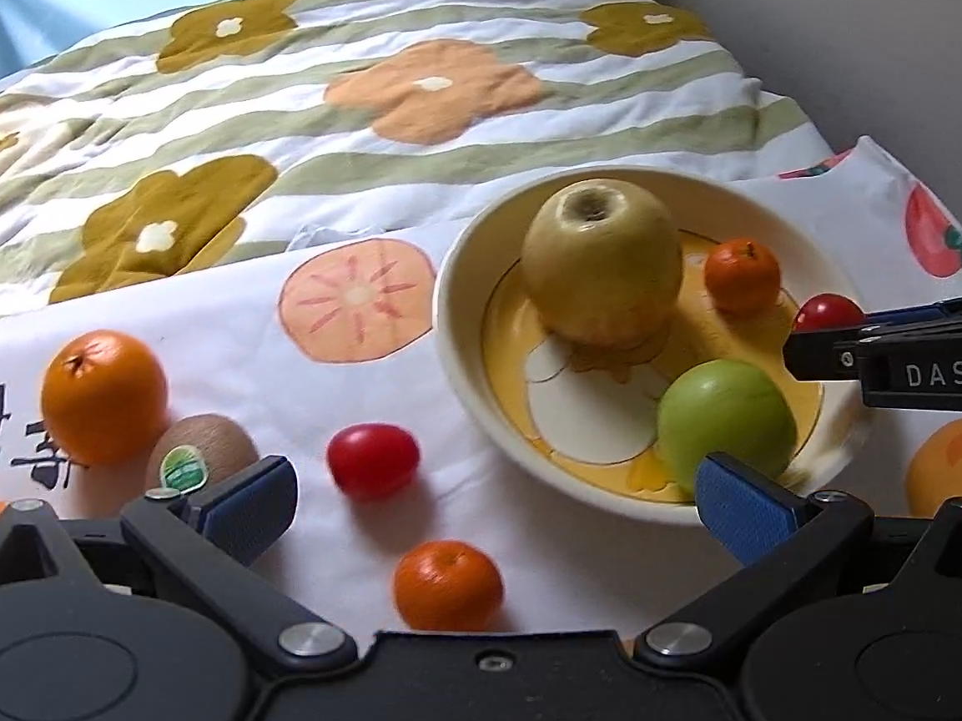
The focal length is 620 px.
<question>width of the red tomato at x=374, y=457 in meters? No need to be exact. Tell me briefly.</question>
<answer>Just about 0.03 meters.</answer>
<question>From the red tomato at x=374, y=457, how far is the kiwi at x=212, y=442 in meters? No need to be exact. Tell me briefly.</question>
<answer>roughly 0.06 meters</answer>
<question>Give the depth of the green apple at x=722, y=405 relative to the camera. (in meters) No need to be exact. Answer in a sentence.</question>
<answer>The camera is 0.20 meters from the green apple at x=722, y=405.</answer>
